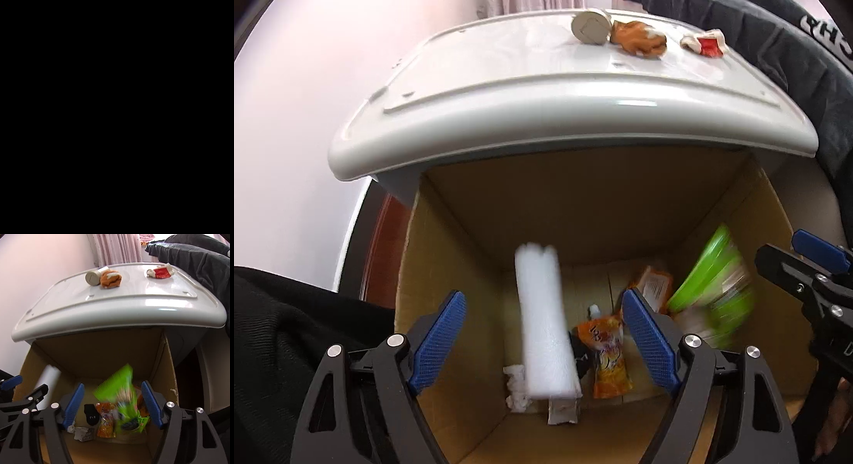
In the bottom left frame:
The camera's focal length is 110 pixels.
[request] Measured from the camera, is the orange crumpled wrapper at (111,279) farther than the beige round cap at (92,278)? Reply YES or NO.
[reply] NO
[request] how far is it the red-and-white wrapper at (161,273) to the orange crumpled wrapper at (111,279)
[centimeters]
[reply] 16.6 cm
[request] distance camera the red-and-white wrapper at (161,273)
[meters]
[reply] 0.250 m
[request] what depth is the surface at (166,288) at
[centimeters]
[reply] 20.9 cm
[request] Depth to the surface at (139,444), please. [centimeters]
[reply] 27.9 cm
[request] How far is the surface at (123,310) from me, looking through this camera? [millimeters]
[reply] 165 mm
